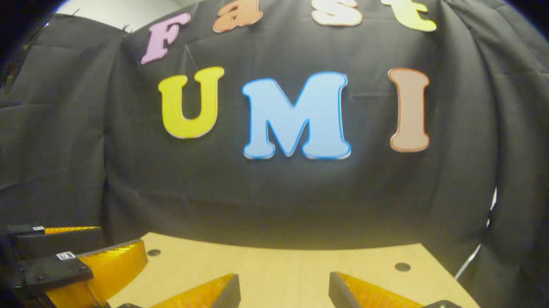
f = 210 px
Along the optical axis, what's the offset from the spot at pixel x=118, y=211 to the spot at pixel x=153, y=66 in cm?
-9.3
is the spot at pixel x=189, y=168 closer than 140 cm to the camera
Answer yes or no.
Yes.
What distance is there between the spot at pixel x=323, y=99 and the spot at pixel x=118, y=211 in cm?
86.9
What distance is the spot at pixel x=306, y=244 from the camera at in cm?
54.9
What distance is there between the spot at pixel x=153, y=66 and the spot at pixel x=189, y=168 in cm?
42.6
